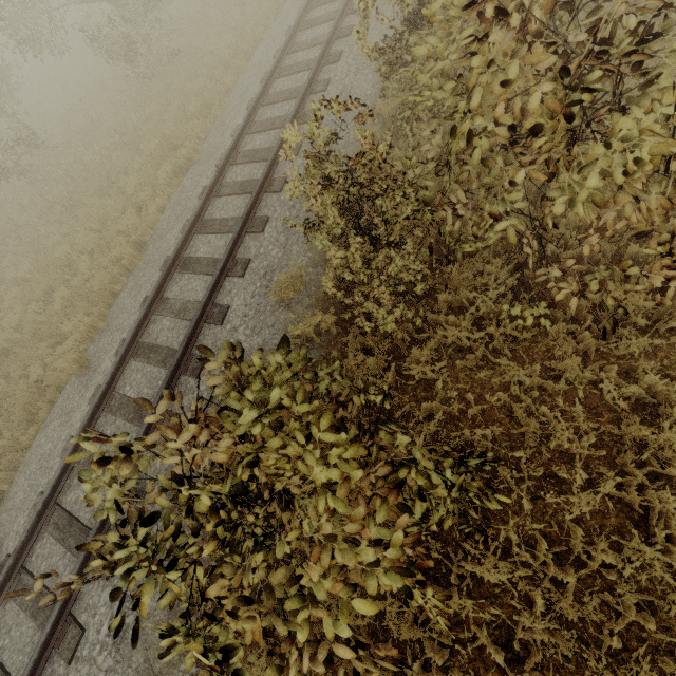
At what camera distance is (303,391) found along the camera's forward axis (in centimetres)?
280

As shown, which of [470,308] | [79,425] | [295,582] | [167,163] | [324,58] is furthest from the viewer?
[167,163]

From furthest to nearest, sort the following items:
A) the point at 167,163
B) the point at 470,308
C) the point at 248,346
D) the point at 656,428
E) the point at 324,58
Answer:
the point at 167,163
the point at 324,58
the point at 248,346
the point at 470,308
the point at 656,428

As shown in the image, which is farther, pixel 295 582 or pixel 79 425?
pixel 79 425

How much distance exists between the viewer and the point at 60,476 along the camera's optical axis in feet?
19.7

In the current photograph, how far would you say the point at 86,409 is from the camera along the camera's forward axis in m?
6.72

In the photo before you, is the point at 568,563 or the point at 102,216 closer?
the point at 568,563

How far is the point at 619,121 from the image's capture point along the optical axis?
2.64m

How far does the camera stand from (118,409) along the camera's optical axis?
20.6ft

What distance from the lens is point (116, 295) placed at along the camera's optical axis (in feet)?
30.1

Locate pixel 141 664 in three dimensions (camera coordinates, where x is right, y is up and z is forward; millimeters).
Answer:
(-2591, -4299, 4445)

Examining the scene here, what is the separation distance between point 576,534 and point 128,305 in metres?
9.02

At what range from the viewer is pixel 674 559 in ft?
10.5

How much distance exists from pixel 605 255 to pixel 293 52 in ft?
31.9

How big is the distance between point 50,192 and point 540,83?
57.3 feet

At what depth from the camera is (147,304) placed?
6949mm

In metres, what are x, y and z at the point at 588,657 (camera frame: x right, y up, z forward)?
(2.49, -3.18, 3.36)

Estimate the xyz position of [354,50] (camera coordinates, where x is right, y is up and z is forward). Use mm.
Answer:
(407, 7152, 8398)

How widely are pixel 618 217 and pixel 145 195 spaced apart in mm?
11776

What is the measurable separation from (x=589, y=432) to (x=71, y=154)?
18.5 meters

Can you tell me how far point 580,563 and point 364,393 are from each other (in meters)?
3.00

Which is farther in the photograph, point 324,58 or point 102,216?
point 102,216

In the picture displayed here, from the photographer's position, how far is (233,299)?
6363 mm
